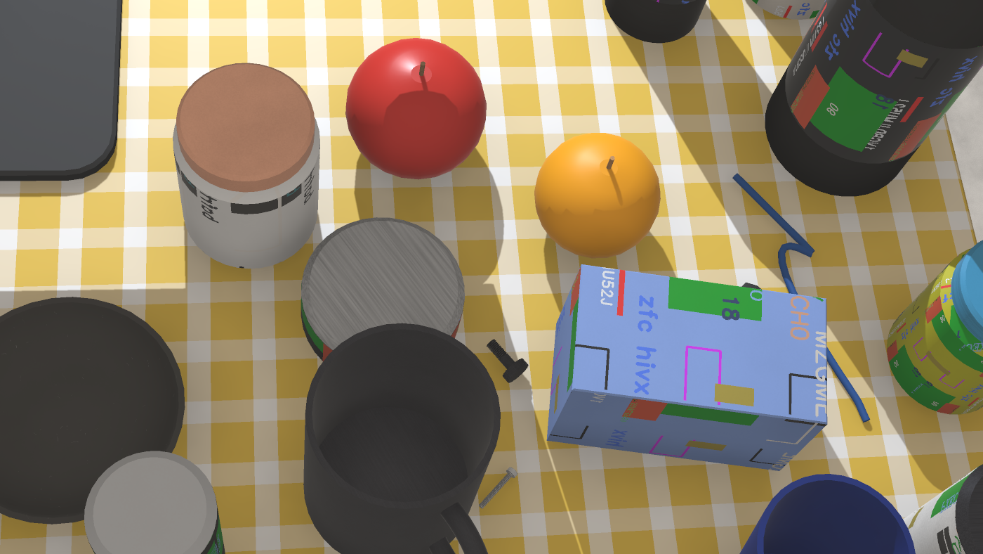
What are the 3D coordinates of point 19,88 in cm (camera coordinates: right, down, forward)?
(-26.0, -10.4, 80.0)

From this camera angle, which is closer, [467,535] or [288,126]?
[467,535]

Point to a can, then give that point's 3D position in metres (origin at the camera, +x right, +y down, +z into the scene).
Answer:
[378,282], at (-0.058, 0.003, 0.750)

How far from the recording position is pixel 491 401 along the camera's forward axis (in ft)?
2.15

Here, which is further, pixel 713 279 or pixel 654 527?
pixel 713 279

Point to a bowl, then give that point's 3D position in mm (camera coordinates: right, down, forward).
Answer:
[78,402], at (-209, 64, 736)

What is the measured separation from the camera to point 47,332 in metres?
0.74

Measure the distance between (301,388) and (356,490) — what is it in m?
0.14

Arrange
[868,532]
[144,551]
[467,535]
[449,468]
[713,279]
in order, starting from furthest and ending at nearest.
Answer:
1. [713,279]
2. [449,468]
3. [868,532]
4. [467,535]
5. [144,551]

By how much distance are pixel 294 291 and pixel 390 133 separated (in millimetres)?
100

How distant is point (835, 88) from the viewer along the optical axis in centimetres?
77.3

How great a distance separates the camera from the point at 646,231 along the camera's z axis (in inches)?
30.77

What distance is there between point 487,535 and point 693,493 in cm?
11.2

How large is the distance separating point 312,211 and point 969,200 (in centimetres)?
111.2

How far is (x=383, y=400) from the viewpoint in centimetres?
74.5

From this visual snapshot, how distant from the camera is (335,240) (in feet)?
2.48

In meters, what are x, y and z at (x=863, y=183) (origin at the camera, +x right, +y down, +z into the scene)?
(0.215, -0.054, 0.836)

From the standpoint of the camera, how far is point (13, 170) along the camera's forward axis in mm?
779

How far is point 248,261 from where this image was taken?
768mm
